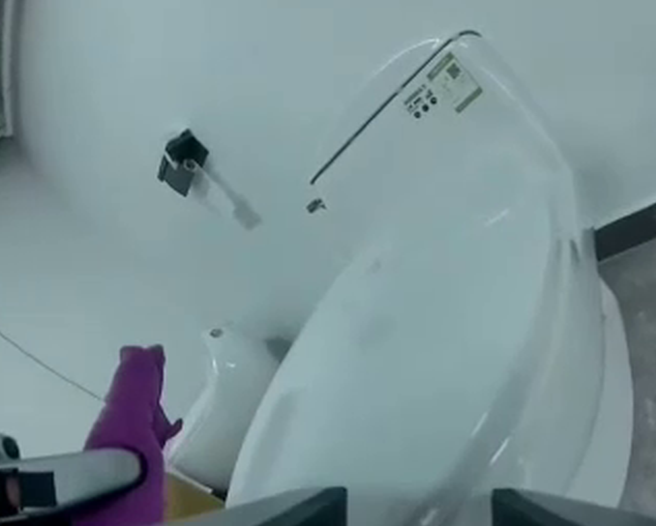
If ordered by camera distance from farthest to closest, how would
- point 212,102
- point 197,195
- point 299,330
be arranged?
point 299,330, point 197,195, point 212,102

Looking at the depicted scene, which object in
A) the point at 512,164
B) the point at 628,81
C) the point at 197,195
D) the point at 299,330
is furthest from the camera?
the point at 299,330

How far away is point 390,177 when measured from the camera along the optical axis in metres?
0.515

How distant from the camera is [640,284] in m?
0.479

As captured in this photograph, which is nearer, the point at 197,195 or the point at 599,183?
the point at 599,183

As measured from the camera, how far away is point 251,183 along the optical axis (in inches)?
42.75

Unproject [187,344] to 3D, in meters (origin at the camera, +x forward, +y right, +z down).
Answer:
(1.706, -0.798, 0.422)

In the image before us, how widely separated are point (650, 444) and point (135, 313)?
2.130 metres

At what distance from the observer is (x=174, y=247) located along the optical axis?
4.926 feet

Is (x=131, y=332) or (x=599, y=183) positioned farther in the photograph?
(x=131, y=332)

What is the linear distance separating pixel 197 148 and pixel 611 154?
1196 millimetres

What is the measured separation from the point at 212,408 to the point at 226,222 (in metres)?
0.706

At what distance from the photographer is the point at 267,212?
112.3cm

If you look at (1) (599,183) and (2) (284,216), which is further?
(2) (284,216)

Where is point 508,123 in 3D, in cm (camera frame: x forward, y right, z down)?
(36.5, 22.2, -19.5)

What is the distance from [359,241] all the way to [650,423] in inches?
23.86

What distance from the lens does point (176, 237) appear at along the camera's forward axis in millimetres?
1446

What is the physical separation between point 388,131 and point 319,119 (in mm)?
425

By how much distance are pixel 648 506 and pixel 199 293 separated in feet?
5.914

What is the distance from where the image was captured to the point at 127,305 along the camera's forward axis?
170.3cm

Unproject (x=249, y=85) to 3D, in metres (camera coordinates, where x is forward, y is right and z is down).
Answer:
(0.897, -0.236, -0.506)

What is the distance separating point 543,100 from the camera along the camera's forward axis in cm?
56.4

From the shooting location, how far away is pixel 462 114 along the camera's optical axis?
1.332 ft
